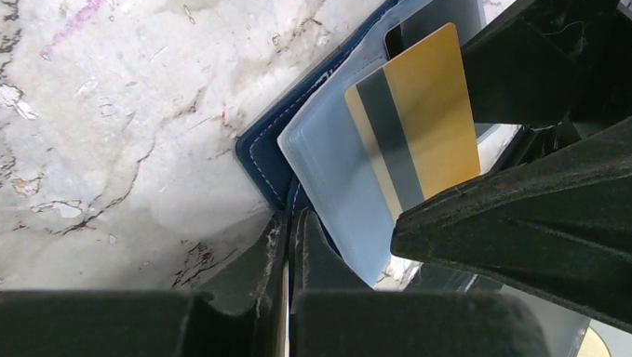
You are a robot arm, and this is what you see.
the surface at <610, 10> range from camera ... 5.7 in
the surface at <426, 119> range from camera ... 6.8 in
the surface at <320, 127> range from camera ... 5.7 in
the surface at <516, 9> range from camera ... 6.1 in
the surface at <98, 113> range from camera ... 4.0 in
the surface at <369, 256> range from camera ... 7.0 in
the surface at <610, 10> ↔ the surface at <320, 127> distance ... 4.5 in
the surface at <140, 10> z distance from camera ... 4.1 in
